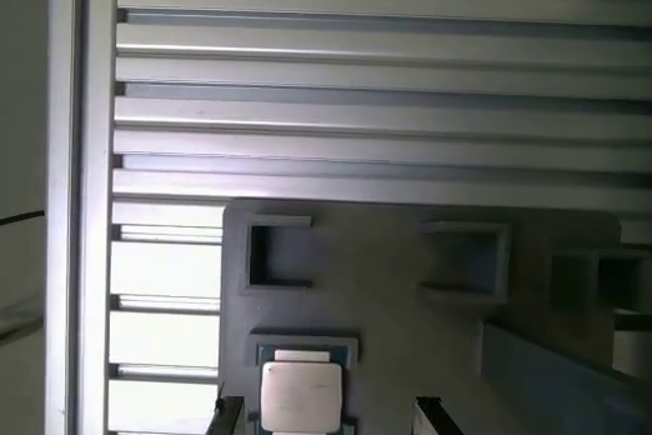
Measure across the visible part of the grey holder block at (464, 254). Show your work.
Actual size ≈ 3.8 cm
Edge pixels: (462, 303), (466, 222)
Apparent size = sqrt((466 - 462)^2 + (303 - 222)^2) = 81 px
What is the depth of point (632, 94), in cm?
26.7
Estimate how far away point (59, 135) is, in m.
0.273
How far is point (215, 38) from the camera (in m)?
0.270
